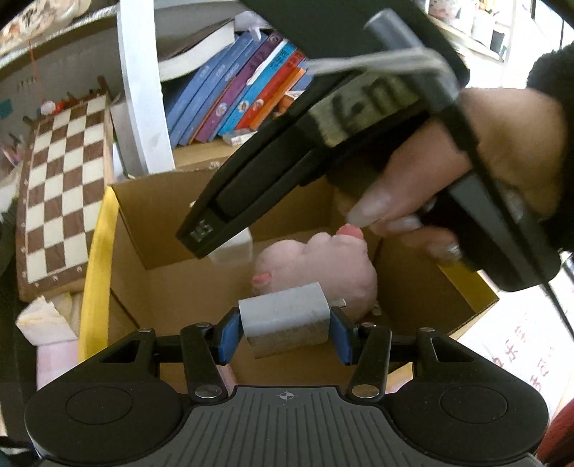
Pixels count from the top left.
Pick the nearer of the point at (x=438, y=425) and the point at (x=296, y=97).
Closer: the point at (x=438, y=425)
The point at (x=89, y=144) and the point at (x=260, y=208): which is further from the camera?
The point at (x=89, y=144) is more distant.
Is the point at (x=314, y=237) nearer than 20 inches to the camera or not? Reply YES or NO.
YES
Need depth of the point at (x=76, y=157) from the camera. In inches, please.
It's roughly 9.7 inches from the lens.
